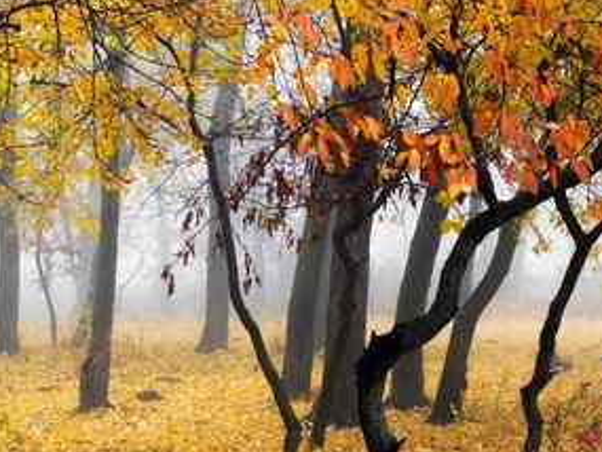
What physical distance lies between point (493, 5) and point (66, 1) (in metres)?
2.90

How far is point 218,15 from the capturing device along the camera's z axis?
633 centimetres

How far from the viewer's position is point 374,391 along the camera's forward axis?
4.98 meters

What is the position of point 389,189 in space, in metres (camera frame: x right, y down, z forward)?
(0.68, -0.28, 5.80)

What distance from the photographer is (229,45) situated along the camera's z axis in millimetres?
8356

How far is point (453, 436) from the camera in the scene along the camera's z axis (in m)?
8.71

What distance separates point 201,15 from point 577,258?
12.0 feet

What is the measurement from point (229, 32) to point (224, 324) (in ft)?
44.2

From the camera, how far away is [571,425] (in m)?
8.95

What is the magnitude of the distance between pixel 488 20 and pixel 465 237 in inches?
60.1

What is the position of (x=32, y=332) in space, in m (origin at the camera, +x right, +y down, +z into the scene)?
(-9.01, 3.60, 25.98)

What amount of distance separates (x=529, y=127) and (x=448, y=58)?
5.98ft

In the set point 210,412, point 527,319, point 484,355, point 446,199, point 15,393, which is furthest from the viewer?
point 527,319

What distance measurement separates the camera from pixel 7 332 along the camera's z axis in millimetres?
18356

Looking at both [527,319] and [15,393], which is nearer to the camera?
[15,393]

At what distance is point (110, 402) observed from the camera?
1221 cm

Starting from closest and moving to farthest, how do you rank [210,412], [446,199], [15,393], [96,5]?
[446,199]
[96,5]
[210,412]
[15,393]

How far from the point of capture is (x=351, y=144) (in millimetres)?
5932

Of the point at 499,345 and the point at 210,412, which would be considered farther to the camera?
the point at 499,345

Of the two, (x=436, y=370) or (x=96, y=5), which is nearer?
(x=96, y=5)

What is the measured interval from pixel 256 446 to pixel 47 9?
505cm

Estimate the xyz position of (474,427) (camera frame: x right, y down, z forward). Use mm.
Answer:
(2094, 2436, 9166)

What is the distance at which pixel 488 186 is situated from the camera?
5057mm
